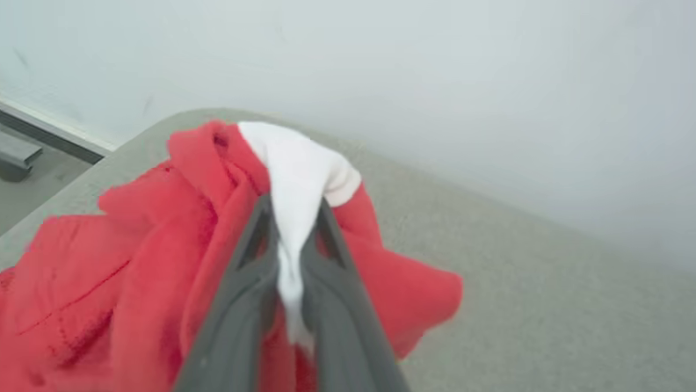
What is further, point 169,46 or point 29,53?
point 29,53

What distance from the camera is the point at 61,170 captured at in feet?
2.377

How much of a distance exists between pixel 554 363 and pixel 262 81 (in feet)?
1.360

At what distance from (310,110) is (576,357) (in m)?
0.368

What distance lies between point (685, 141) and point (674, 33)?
101 mm

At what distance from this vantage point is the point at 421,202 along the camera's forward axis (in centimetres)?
33.8

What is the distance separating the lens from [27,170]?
67.9 centimetres

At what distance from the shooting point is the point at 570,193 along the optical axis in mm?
481

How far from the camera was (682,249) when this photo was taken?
18.85 inches

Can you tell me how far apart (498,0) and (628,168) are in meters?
0.208

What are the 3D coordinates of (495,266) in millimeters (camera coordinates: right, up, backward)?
(95, -47, -298)

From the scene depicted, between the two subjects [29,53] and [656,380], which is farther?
[29,53]

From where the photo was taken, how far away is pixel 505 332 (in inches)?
10.06

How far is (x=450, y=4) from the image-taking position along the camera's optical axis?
0.412 m

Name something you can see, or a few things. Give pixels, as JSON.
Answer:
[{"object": "red cloth", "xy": [71, 316]}]

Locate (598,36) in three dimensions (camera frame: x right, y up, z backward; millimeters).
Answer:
(214, 138, -394)

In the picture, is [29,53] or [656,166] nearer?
[656,166]

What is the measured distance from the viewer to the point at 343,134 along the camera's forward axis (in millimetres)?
519
